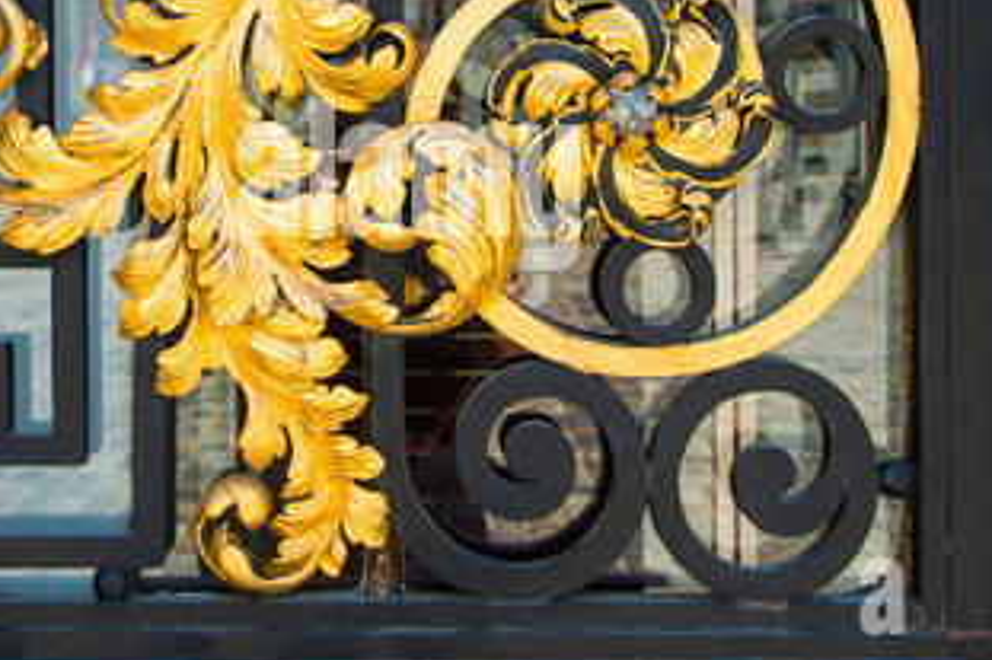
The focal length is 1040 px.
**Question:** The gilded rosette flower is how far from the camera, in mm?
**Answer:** Around 510 mm.

